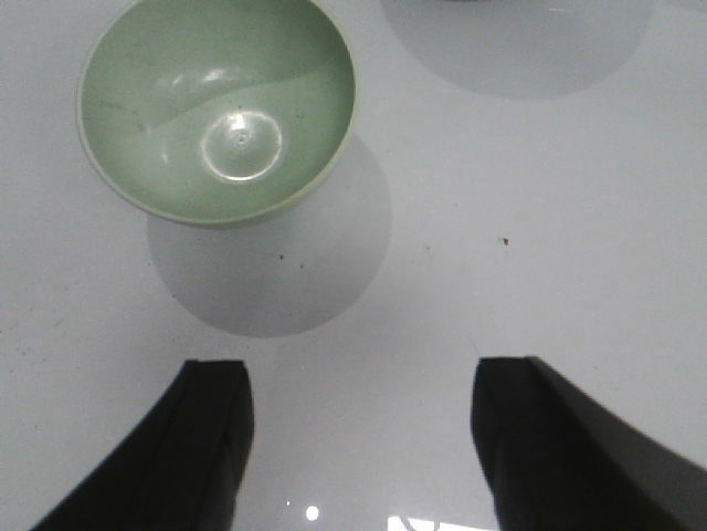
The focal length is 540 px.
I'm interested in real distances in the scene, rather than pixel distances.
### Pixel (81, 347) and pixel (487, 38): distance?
~29.3 cm

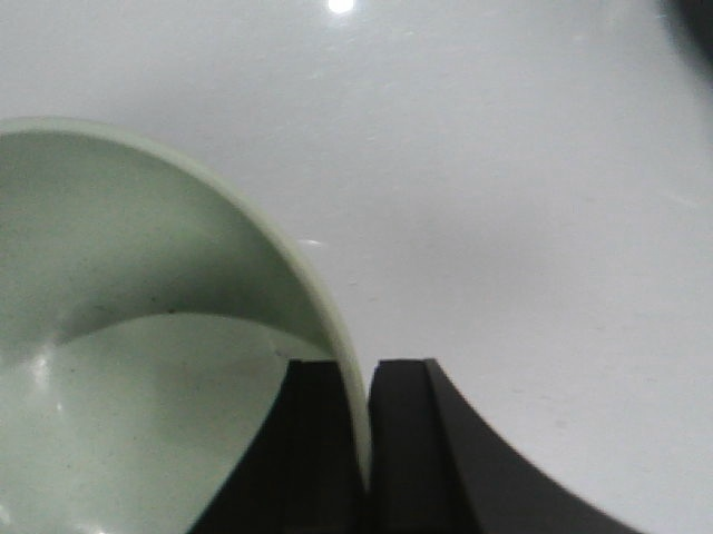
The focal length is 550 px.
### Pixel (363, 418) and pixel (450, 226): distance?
~13.6 cm

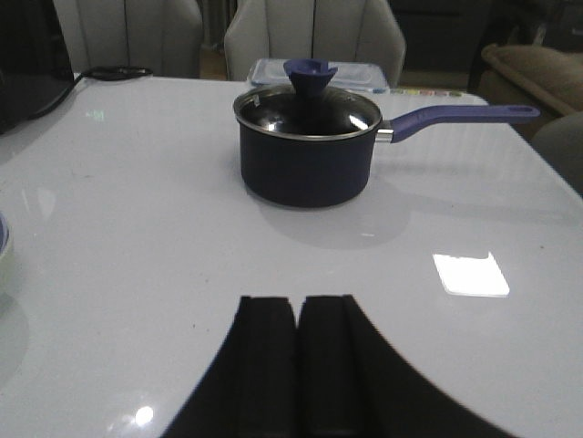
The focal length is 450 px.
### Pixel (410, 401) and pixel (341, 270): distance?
~35.1 cm

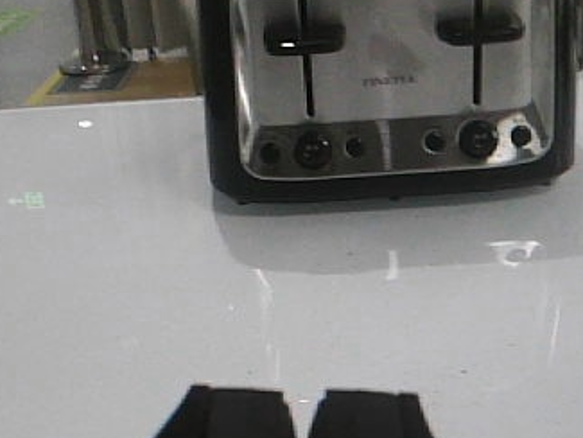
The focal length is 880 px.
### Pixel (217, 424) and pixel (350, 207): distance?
~53.7 cm

